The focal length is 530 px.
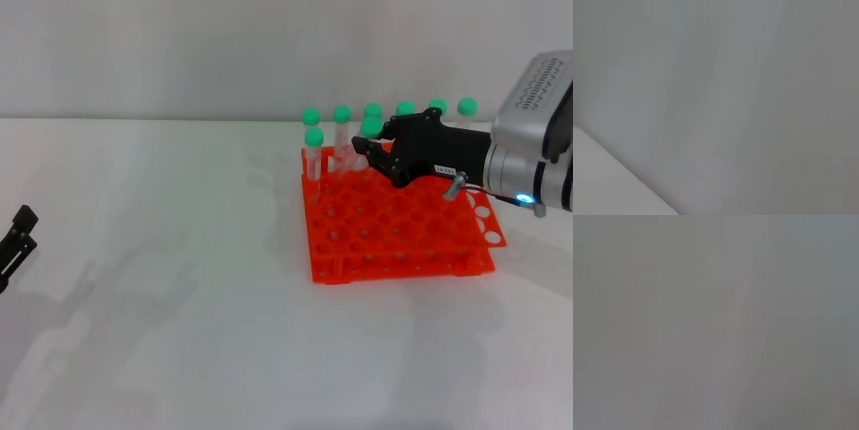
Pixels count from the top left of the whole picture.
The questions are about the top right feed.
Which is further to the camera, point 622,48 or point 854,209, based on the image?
point 622,48

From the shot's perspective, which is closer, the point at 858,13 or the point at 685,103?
the point at 858,13

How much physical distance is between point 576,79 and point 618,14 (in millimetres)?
161

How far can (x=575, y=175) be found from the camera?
0.668 meters

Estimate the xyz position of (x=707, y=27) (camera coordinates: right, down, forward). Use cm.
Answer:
(-0.9, -8.8, 57.7)

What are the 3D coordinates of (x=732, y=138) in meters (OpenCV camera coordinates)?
(0.017, 0.032, 0.552)

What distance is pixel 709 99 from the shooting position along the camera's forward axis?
578 mm

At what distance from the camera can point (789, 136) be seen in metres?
0.491

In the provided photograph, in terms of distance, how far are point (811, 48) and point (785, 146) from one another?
3.70 inches

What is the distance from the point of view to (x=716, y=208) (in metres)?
0.577

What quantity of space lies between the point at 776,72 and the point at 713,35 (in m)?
0.102

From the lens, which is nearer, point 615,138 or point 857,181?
point 857,181

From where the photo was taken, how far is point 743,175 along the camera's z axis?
54.1 centimetres

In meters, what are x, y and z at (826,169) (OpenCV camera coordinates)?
(0.093, 0.052, 0.460)

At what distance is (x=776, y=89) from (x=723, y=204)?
0.144 metres

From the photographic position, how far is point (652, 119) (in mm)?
670

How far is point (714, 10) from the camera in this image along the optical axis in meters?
0.566

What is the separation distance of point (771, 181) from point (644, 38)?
0.270m

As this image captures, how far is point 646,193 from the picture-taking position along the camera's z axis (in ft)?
2.145

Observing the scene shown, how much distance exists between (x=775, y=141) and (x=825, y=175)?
6.2cm

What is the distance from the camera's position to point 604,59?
75.9cm
